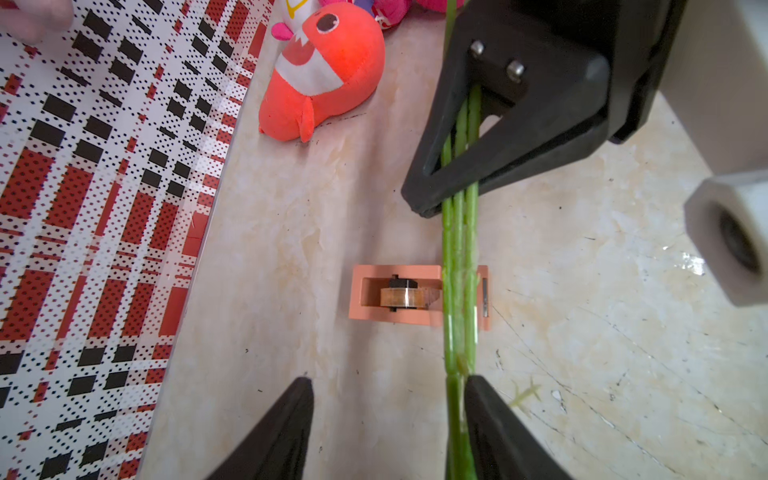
Current distance from fingertips to the orange fish in inches? 11.2 inches
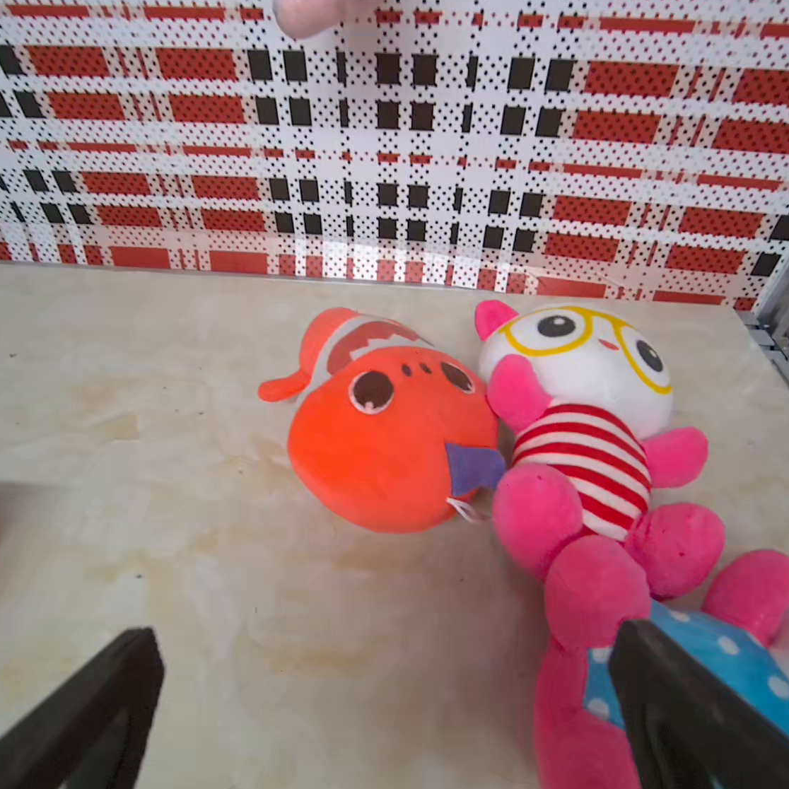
Current distance from fingertips to the orange toy located at (x=393, y=437) in inches? 5.6 inches
